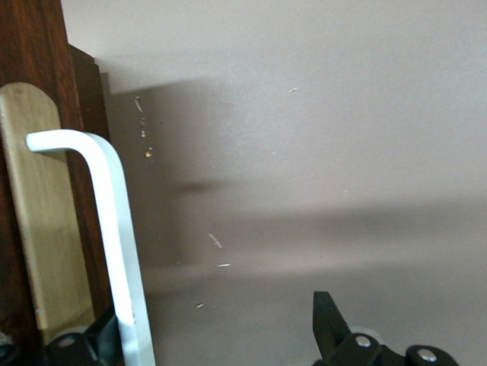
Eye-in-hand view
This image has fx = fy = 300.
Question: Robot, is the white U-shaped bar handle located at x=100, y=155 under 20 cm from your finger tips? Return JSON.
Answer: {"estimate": true}

